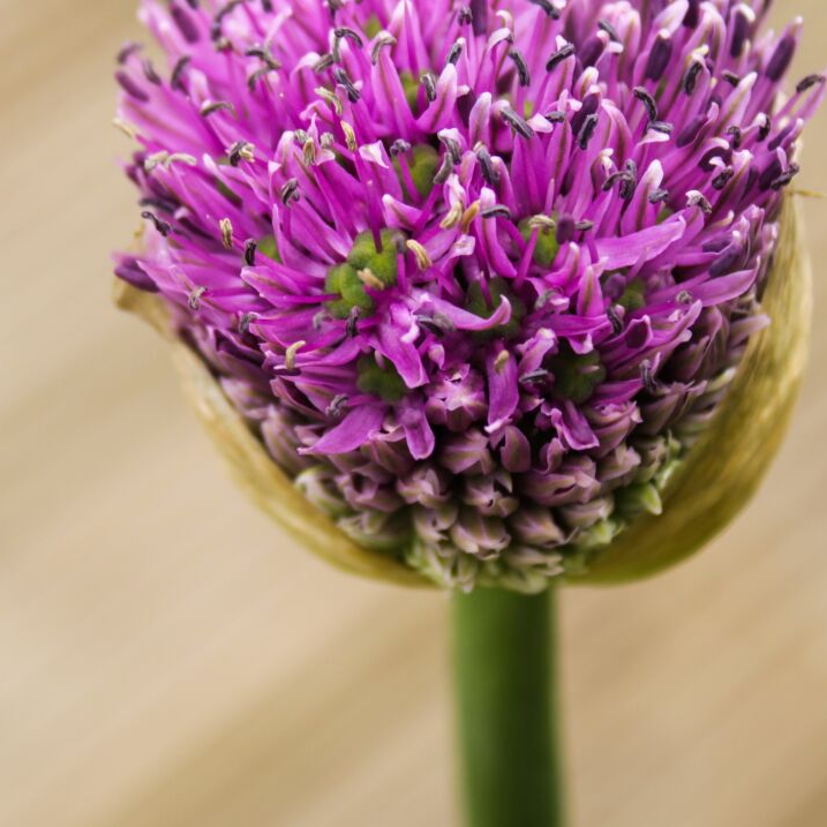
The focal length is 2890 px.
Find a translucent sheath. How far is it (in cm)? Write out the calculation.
Position in the image: (646, 535)
Edge pixels: (231, 470), (790, 414)
Apparent span = √((790 - 231)² + (470 - 414)²) = 562 px
Real span ≈ 3.9 cm
Depth = focal length × real span / apparent span = 2890 × 3.9 / 562 = 20.1 cm
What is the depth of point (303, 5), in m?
0.195
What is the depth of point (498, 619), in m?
0.212
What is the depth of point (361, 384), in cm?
18.9
